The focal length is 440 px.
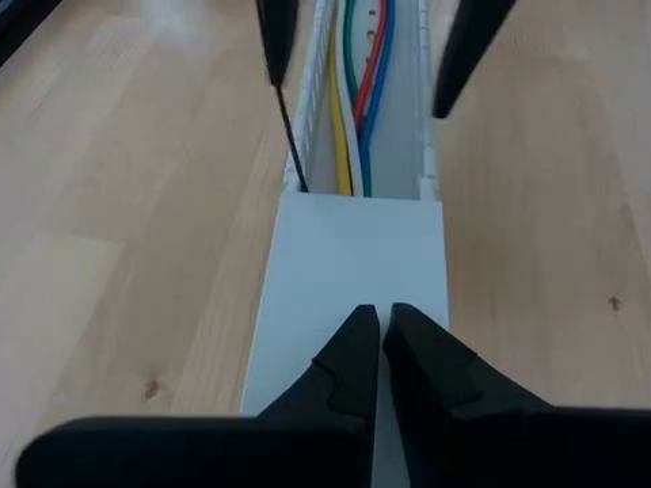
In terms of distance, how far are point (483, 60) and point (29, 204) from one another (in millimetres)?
243

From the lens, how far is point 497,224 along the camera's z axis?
18.4 centimetres

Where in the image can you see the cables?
[361,106]

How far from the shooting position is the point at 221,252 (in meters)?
0.183

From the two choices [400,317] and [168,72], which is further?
[168,72]

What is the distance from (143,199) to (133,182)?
13mm

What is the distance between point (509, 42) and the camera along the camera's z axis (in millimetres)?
252

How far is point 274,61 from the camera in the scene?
0.135m

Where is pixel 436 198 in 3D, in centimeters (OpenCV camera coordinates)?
(3.4, -1.4, 13.5)

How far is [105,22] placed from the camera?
283 mm

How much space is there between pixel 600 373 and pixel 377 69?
5.53 inches

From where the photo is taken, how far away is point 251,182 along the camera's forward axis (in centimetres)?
20.3

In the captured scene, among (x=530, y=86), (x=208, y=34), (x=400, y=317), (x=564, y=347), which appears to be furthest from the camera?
(x=208, y=34)

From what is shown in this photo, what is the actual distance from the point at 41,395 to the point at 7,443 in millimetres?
17

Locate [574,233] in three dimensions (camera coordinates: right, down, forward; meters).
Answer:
(0.104, -0.004, 0.180)

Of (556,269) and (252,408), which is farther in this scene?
(556,269)

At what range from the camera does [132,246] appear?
18.6 centimetres

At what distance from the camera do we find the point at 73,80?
25.1 cm
